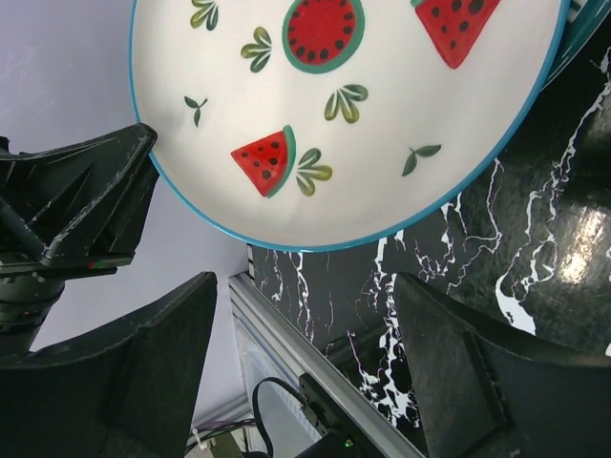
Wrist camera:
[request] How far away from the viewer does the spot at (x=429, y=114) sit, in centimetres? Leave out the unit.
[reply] 15.8
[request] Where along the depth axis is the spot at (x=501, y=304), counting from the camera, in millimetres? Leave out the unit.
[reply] 207
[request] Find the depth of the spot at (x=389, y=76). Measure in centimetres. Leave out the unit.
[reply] 16.4
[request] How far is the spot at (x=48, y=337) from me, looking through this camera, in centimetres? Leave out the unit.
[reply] 47.2
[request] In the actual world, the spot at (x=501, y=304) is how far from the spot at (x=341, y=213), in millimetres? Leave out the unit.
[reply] 112
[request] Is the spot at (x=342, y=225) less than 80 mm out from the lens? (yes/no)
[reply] no
